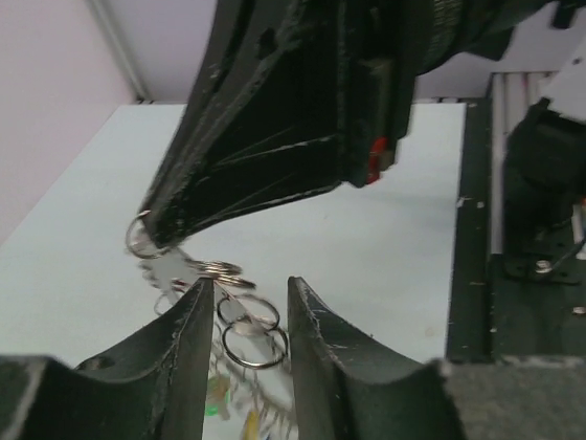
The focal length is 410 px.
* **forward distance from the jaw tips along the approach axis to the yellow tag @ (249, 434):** 1 in
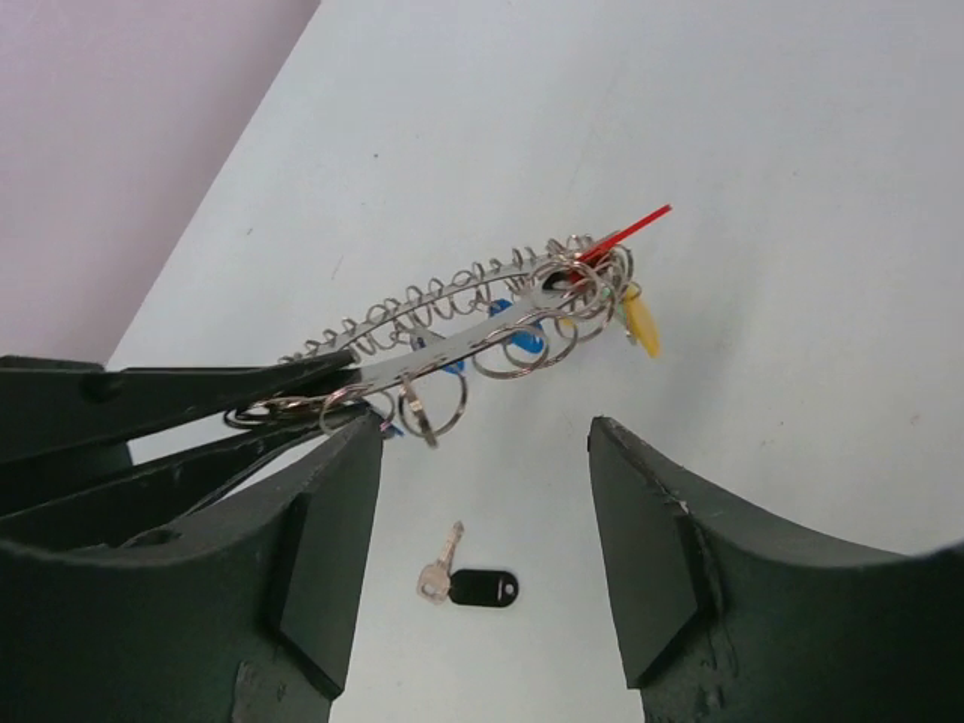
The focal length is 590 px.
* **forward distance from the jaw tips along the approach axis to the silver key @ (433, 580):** 2 in
